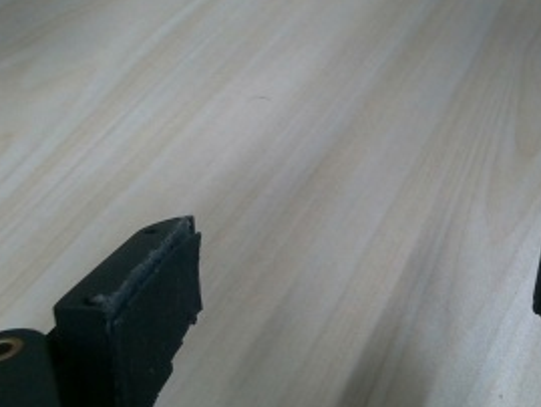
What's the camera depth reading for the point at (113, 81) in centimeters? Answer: It's roughly 18.0 centimeters from the lens.
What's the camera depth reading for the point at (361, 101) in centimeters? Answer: It's roughly 17.5 centimeters from the lens.
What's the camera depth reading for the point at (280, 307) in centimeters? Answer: It's roughly 13.4 centimeters from the lens.
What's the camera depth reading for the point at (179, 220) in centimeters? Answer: It's roughly 9.1 centimeters from the lens.
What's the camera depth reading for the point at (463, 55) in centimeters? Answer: It's roughly 18.9 centimeters from the lens.
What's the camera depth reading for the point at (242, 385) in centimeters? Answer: It's roughly 12.4 centimeters from the lens.
